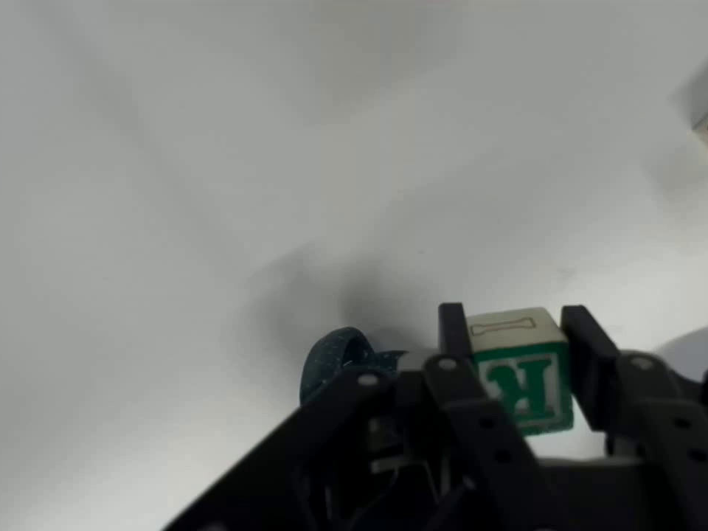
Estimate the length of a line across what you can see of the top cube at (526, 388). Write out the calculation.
Actual span ≈ 4.0 cm
Opposite edges: (513, 310), (534, 435)
Span in the image = √((534 - 513)² + (435 - 310)²) = 127 px
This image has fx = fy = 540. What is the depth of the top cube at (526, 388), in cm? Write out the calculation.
Depth = focal length · actual span / span in the image = 540 · 4.0 / 127 = 17.0 cm
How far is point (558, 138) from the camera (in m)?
0.29
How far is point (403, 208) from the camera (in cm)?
30.8
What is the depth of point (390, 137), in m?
0.29
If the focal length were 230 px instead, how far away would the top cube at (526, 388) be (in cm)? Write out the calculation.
Depth = focal length · actual span / span in the image = 230 · 4.0 / 127 = 7.2 cm
